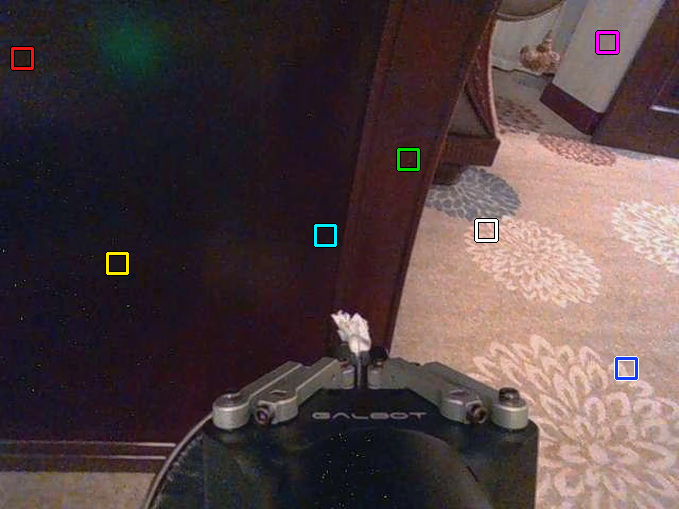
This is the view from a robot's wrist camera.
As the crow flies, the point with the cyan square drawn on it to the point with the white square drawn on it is 31.8 inches.
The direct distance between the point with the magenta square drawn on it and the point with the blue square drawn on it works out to 60.7 inches.
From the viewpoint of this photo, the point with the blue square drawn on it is 30.4 inches away.
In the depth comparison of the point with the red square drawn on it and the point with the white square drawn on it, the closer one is the point with the red square drawn on it.
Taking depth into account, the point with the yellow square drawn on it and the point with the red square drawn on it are 6.5 inches apart.
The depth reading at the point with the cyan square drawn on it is 14.5 inches.
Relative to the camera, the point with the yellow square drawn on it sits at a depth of 14.2 inches.
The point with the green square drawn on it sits 13.1 inches from the camera.
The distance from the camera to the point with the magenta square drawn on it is 66.7 inches.
